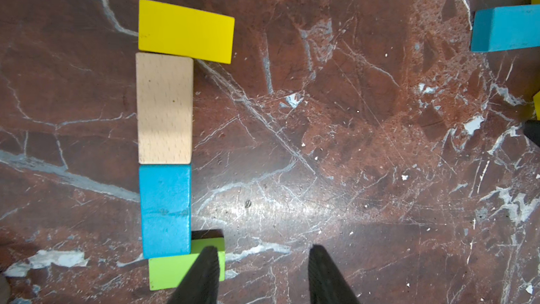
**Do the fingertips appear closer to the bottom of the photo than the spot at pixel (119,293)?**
No.

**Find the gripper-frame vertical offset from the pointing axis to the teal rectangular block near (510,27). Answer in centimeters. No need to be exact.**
Up by 7cm.

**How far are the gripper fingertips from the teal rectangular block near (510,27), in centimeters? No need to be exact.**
24cm.

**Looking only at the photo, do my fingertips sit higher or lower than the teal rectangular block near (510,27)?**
Lower.

